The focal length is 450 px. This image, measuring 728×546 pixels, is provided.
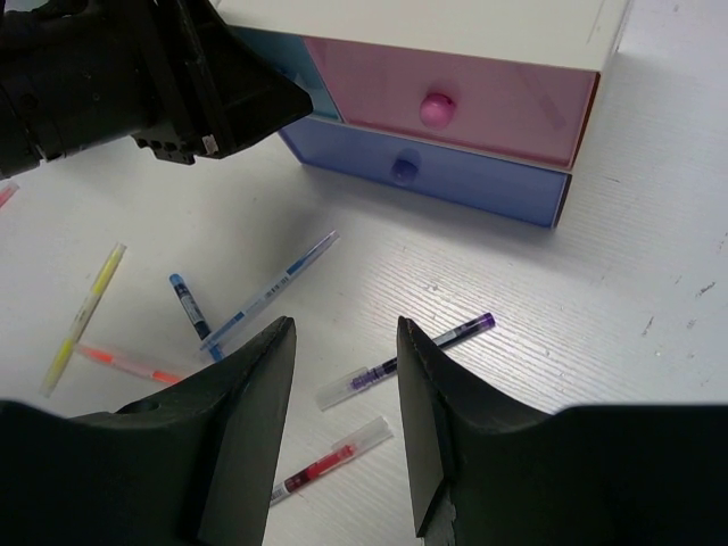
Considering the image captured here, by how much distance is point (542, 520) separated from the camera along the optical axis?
0.039 metres

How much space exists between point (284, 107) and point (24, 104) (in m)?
0.132

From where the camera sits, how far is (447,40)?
20.8cm

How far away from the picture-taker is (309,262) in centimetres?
37.1

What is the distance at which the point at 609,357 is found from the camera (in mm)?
288

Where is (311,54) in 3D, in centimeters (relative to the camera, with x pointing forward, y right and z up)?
(24.9, -3.0, 12.7)

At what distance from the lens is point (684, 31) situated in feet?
1.143

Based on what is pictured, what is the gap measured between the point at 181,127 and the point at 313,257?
0.546 feet

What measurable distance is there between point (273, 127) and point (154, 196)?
0.241m

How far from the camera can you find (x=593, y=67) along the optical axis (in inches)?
7.15

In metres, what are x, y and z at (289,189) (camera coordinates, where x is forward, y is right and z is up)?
(0.403, -0.068, 0.082)

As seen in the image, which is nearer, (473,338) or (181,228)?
(473,338)

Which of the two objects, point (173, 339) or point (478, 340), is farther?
point (173, 339)

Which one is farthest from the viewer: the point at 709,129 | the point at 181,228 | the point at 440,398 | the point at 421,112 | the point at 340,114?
the point at 181,228

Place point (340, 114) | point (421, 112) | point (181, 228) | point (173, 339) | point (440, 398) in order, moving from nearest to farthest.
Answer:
1. point (440, 398)
2. point (421, 112)
3. point (340, 114)
4. point (173, 339)
5. point (181, 228)

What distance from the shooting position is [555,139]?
23.0cm

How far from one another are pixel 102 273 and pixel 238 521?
420 millimetres

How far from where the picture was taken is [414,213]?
361 millimetres

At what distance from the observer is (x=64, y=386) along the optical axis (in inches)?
15.79

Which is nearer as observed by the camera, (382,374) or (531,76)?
(531,76)

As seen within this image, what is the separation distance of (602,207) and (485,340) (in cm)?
13.0

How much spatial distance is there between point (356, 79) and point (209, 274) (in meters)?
0.226

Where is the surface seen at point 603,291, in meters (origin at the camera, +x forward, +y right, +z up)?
(0.302, 0.163, -0.008)
